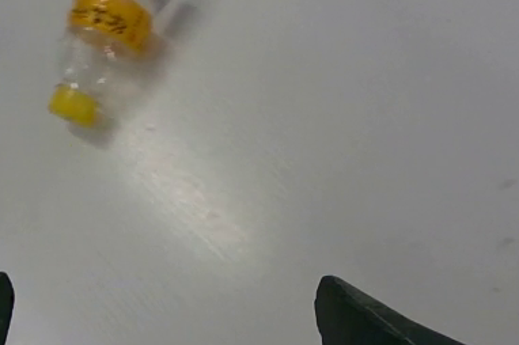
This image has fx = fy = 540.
Is the yellow cap positioned to the left or right of the gripper in this frame?
left

What advance is still needed to bring the fingertips level with the yellow cap?
213 mm

